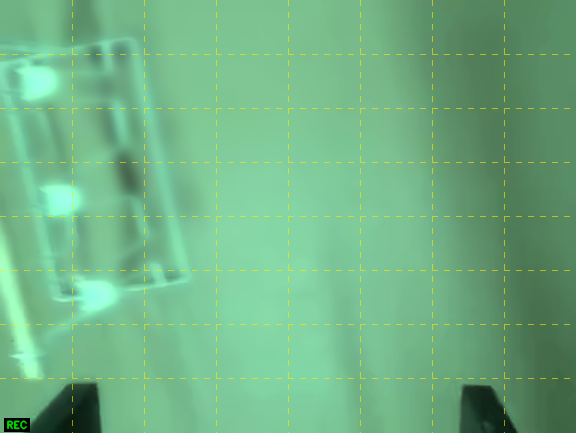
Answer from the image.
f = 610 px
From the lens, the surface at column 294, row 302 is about 580 millimetres away.
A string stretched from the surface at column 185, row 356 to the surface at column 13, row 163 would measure 246 millimetres.
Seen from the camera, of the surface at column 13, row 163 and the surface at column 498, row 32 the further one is the surface at column 13, row 163.
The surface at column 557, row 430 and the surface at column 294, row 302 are 276 millimetres apart.
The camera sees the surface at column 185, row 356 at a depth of 605 millimetres.
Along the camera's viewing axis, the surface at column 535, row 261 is 542 millimetres out.
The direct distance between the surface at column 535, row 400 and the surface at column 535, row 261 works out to 134 millimetres.
